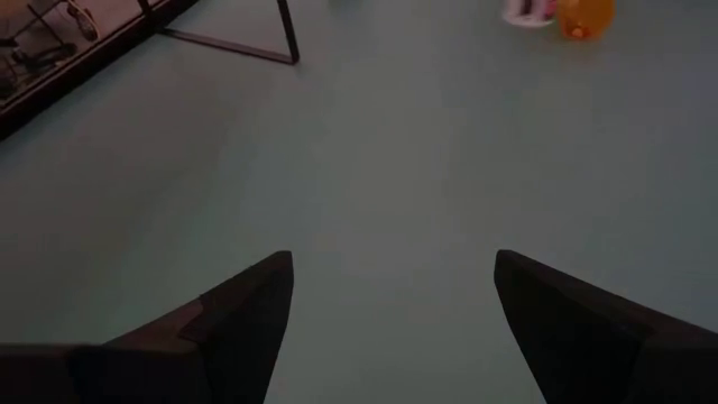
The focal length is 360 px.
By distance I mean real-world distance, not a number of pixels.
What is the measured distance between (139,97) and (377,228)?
27.9 centimetres

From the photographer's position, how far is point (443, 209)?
0.235 metres

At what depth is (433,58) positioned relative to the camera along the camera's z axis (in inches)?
12.83

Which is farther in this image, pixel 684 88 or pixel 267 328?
pixel 684 88

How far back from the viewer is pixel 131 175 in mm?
288

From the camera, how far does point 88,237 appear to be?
258 mm

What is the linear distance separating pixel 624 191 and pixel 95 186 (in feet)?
1.250

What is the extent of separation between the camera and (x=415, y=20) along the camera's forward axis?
366 mm

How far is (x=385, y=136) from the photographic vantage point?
27.9 cm

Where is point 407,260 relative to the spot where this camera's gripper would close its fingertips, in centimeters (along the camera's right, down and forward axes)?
(1.7, 1.4, 10.9)

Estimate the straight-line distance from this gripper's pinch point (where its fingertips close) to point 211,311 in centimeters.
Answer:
5.6

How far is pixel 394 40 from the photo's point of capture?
0.350 meters

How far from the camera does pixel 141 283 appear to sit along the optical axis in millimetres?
232

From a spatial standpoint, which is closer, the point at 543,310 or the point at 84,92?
the point at 543,310

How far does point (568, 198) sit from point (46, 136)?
0.436 m

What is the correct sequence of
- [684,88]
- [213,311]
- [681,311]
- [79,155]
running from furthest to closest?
[79,155] → [684,88] → [681,311] → [213,311]

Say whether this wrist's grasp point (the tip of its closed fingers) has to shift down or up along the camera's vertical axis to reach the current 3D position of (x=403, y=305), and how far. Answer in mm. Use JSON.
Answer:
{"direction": "down", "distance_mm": 37}

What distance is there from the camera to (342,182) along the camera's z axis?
0.848 feet

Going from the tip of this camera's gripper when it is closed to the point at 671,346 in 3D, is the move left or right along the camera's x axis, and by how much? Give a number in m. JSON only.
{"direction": "right", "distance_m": 0.037}

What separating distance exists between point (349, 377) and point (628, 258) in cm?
16.7

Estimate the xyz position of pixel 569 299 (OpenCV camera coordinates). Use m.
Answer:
(0.042, 0.019, 0.073)

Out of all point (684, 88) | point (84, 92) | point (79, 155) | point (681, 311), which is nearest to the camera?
point (681, 311)

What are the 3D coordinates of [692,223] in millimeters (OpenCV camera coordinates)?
(192, 11, 208)

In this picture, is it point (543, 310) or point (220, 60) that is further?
point (220, 60)

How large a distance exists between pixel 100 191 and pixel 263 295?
10.74 inches

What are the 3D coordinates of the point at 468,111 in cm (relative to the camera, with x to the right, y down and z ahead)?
(8.3, -7.3, 28.3)

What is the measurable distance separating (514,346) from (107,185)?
0.310 meters
